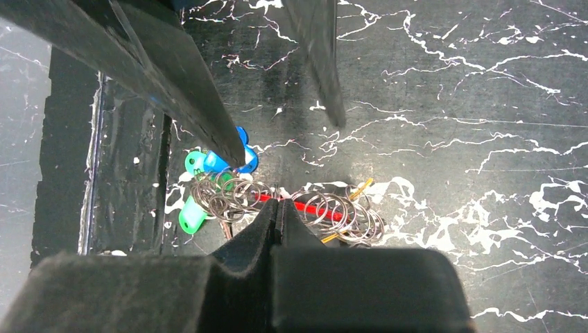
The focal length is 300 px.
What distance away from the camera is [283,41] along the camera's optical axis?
0.871 feet

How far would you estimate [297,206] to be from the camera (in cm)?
25.6

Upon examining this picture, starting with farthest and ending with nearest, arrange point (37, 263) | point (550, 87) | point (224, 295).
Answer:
point (37, 263), point (550, 87), point (224, 295)

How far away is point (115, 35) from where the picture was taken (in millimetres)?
88

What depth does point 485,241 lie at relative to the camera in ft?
0.797

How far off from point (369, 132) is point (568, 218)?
0.172 m

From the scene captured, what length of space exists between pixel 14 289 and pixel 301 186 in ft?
0.935

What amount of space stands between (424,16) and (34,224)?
1.311ft

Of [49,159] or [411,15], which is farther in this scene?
[49,159]

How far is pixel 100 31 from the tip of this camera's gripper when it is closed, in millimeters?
98

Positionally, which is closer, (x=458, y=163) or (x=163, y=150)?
(x=458, y=163)

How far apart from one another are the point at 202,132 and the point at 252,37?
0.183m

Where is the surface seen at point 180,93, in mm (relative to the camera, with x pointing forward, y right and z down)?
(107, -41, -27)

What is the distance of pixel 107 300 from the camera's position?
0.030 m

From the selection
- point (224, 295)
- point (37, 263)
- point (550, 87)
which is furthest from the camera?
point (37, 263)

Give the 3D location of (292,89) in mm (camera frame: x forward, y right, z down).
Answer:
(263, -1, -70)

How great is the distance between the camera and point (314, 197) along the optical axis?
25.2 centimetres

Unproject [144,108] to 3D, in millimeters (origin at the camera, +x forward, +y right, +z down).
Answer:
(277, -139, -57)

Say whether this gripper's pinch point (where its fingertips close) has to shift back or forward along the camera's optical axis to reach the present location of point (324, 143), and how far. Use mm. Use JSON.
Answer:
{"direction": "forward", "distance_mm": 109}

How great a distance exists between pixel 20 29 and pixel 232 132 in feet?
1.011

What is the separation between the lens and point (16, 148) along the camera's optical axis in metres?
0.285

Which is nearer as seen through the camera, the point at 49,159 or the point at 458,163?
the point at 458,163

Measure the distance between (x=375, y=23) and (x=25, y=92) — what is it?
33.4 centimetres

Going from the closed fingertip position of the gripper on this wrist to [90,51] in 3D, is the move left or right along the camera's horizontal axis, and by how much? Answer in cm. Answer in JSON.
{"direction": "left", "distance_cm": 5.4}

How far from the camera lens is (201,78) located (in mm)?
126

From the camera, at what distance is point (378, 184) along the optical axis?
0.253 m

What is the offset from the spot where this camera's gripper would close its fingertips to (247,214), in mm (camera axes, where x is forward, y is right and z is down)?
(114, -33, 21)
